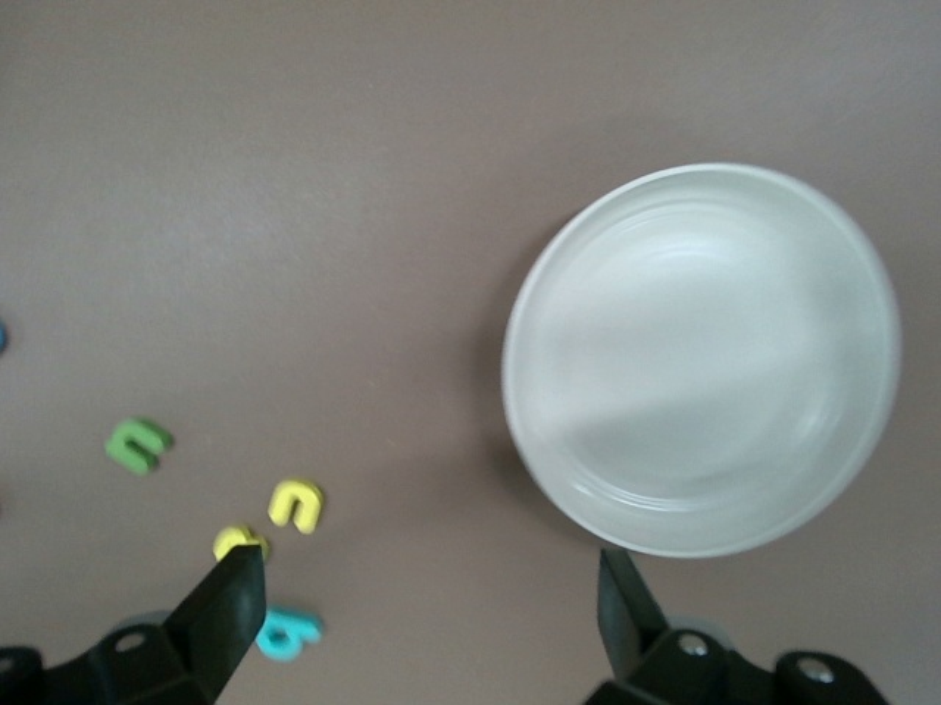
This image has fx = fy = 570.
[request] In the gripper frame, how far must I translate up or down so I'm aligned with the plate at (703, 362) (centimeters)?
[reply] 4.0 centimeters up
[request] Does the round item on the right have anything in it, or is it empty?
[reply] It is empty.
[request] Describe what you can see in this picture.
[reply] A round white dish and several small colourful letter-shaped pieces lie on a plain greyish-brown surface, with two black gripper fingers at the bottom edge.
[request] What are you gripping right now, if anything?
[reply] Nothing, the jaws are apart
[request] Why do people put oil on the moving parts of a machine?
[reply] Oil reduces friction, so the parts move smoothly and wear out more slowly.
[request] Quick one: lateral offset from the jaws to the plate at (703, 362) (centimeters)?
[reply] 13.4 centimeters right
